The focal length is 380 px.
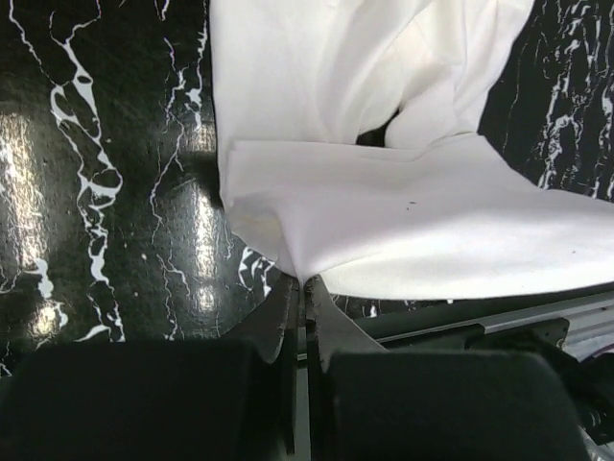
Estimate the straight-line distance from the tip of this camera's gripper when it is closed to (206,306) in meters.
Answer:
0.179

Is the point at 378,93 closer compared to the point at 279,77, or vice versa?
the point at 279,77

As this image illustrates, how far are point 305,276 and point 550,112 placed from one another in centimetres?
41.4

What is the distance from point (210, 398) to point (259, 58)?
0.261 meters

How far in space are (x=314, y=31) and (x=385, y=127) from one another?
3.75 inches

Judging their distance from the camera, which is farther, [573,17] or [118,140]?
[573,17]

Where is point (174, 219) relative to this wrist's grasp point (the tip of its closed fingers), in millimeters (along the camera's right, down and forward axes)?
(-97, -30, 125)

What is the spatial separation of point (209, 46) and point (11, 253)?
0.612 feet

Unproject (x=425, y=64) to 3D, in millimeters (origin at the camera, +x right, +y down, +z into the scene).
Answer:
(99, -142, 313)

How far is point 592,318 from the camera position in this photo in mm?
573

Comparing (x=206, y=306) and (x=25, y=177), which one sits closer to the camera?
(x=25, y=177)

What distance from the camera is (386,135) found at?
315 mm

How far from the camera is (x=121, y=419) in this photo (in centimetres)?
3.0

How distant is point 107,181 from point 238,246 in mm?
104

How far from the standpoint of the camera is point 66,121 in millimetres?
230

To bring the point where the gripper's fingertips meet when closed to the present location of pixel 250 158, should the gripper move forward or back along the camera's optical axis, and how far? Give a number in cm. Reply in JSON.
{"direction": "forward", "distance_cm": 12.5}

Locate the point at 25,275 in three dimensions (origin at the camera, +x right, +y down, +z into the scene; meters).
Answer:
(-0.187, 0.027, 0.244)

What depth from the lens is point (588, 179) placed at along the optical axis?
0.471 meters

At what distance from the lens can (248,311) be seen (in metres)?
0.099

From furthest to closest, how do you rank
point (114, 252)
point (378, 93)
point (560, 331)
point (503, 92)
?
point (560, 331) → point (503, 92) → point (378, 93) → point (114, 252)

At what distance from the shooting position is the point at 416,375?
1.47 inches

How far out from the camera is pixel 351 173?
0.907 feet

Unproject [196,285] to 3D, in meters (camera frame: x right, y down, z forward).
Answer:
(-0.089, 0.041, 0.295)

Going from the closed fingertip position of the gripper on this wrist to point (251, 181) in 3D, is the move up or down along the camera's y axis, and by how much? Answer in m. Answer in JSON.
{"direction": "up", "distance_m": 0.057}

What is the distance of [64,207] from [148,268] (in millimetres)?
68

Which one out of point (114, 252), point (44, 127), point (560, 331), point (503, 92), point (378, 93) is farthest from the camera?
point (560, 331)

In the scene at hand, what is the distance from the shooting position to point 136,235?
26.6 centimetres
